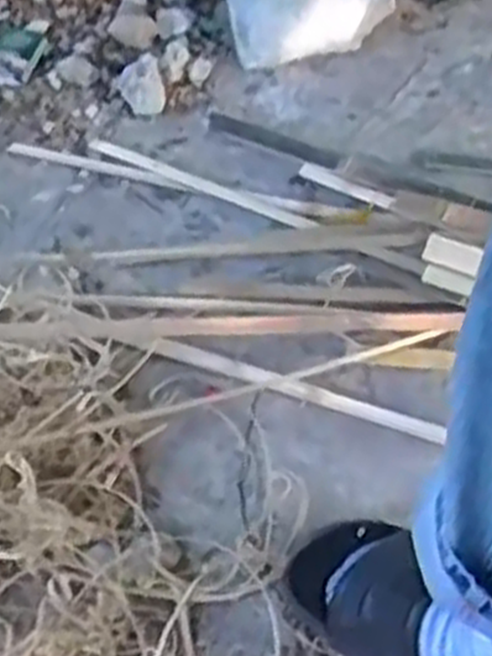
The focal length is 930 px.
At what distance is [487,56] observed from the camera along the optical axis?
1.252m

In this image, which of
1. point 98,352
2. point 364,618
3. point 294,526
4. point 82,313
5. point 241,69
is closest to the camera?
point 364,618

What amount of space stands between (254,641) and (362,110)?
26.49 inches

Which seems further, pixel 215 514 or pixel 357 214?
pixel 357 214

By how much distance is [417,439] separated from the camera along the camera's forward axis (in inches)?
34.89

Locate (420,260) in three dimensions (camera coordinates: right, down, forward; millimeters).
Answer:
(184, -71, 973)

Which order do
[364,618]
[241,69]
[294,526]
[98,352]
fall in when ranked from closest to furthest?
[364,618] → [294,526] → [98,352] → [241,69]

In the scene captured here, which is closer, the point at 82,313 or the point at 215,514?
the point at 215,514

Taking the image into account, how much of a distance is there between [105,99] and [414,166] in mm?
448

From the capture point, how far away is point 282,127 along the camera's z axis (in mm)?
1223

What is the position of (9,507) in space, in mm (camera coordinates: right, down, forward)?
(-205, 154, 839)

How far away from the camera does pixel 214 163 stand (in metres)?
1.157

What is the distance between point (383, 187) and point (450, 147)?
0.115m

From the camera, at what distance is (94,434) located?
3.059ft

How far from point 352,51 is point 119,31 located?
332 mm

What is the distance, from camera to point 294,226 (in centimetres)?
107.9

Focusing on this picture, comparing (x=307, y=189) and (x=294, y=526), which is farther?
(x=307, y=189)

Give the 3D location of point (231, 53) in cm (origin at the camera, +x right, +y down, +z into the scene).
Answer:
(-2.1, -38.7, 128.5)

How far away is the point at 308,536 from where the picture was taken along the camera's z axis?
84.5cm

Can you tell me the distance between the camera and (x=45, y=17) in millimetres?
1376

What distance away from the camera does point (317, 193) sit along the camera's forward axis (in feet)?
3.645

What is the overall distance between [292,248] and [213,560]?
0.368 m

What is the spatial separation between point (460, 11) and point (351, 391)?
2.119 feet
